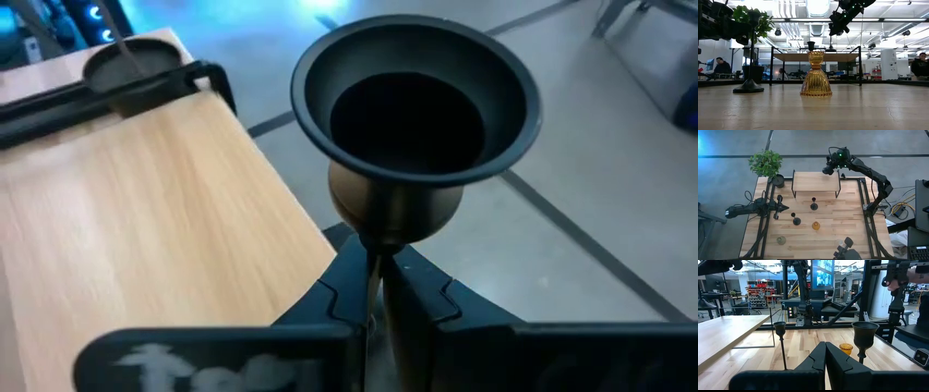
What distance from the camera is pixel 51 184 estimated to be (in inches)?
11.32

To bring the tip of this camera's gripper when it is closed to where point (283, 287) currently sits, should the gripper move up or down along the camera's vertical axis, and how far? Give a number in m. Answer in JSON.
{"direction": "down", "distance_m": 0.045}

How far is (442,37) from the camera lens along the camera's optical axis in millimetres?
81

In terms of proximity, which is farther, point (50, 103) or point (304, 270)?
point (50, 103)

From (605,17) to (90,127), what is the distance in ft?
9.47

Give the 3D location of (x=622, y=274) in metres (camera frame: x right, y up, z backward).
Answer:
(1.028, -0.292, -1.308)

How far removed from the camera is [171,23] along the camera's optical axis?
2.18 m

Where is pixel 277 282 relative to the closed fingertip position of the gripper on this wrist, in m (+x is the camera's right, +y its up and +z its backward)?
(-0.059, -0.042, -0.140)

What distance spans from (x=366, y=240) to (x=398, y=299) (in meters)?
0.02

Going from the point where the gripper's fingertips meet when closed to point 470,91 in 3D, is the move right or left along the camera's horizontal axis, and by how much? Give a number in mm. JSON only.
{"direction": "right", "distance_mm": 18}

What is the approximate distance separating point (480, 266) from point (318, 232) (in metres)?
1.17

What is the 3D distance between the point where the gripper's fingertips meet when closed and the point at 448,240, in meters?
1.32

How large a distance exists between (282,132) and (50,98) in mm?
1182

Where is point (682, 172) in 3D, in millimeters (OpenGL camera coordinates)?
(1546, 110, -1623)

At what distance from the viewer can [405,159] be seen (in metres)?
0.09

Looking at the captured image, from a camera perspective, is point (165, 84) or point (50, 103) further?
point (50, 103)

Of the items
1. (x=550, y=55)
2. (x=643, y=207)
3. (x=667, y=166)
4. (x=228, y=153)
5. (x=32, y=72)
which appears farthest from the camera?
(x=550, y=55)

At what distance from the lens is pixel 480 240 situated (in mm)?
1369

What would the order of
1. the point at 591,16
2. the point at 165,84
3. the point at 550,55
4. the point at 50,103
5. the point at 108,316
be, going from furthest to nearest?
the point at 591,16 → the point at 550,55 → the point at 50,103 → the point at 165,84 → the point at 108,316

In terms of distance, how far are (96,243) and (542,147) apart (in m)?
1.82

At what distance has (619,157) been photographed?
1665 mm

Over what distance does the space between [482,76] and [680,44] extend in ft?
10.31

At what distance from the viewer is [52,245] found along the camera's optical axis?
25.8 cm

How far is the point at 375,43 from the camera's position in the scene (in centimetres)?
8.2

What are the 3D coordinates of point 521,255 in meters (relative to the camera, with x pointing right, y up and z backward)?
(0.661, -0.223, -1.338)

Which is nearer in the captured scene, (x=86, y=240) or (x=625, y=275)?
(x=86, y=240)

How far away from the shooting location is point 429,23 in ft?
0.26
